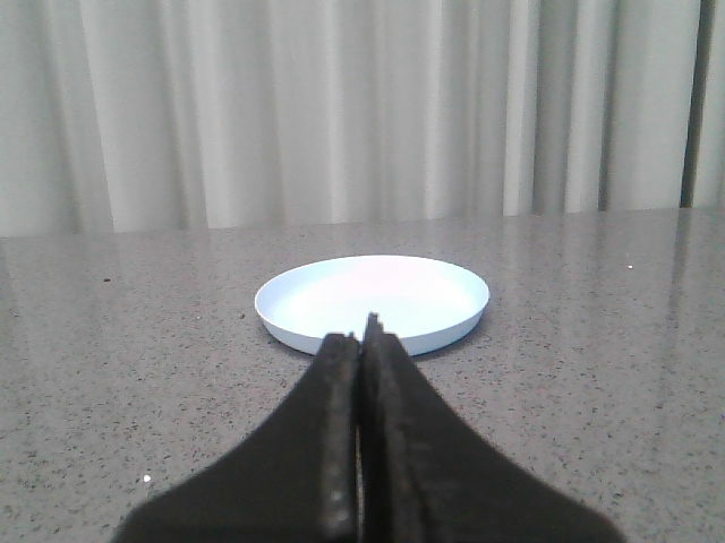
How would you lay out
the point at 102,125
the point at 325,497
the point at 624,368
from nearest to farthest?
the point at 325,497 < the point at 624,368 < the point at 102,125

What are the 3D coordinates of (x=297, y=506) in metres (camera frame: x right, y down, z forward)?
(-0.007, 0.028, 0.059)

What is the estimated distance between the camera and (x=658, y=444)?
27.7cm

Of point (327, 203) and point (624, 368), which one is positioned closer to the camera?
point (624, 368)

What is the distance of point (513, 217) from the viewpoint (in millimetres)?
754

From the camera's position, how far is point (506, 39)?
71.8 centimetres

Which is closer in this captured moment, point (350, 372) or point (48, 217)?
point (350, 372)

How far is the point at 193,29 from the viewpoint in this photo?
0.682 m

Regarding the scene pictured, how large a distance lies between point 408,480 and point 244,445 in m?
0.022

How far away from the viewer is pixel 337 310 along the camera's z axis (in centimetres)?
45.8

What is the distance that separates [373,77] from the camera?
722 mm

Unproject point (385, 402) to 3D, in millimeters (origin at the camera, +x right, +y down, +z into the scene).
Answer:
(4, 25, 90)

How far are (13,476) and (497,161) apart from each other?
0.649m

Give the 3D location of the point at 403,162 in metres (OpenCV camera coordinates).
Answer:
(0.055, -0.115, 0.759)

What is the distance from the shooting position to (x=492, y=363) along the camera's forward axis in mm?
361

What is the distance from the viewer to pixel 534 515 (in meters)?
0.060

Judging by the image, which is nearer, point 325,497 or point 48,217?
point 325,497

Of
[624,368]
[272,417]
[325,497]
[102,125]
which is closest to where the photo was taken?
[325,497]

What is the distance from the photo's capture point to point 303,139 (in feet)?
2.423

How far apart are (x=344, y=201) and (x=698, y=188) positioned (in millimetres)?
486

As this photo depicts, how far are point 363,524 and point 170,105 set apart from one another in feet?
2.330

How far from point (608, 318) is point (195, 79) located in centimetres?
55.5

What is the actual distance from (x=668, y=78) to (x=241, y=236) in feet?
1.948
